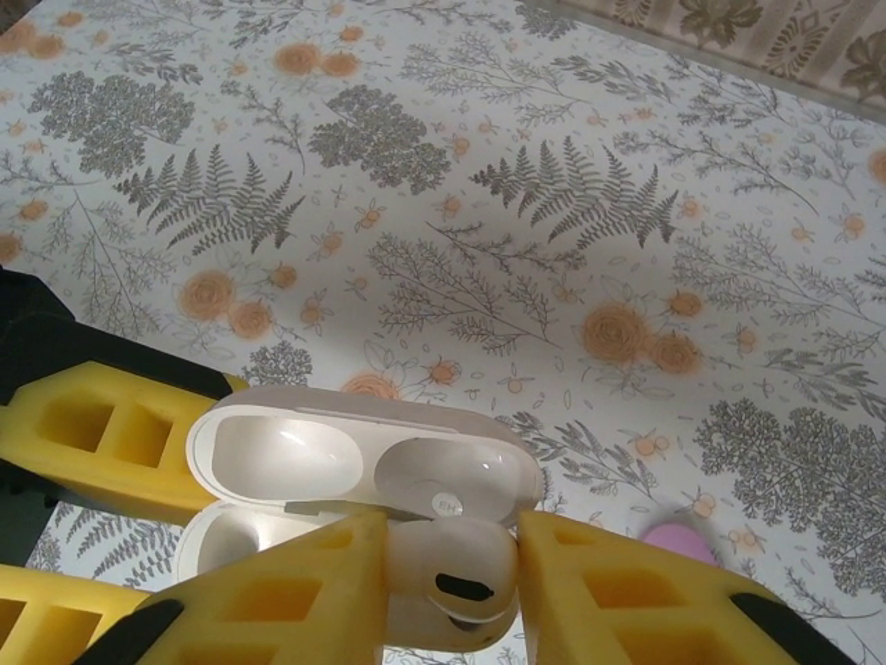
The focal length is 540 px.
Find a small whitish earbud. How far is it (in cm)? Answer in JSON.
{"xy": [453, 561], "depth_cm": 8.2}
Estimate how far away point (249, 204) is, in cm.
42.3
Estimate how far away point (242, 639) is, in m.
0.06
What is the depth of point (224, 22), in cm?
50.4
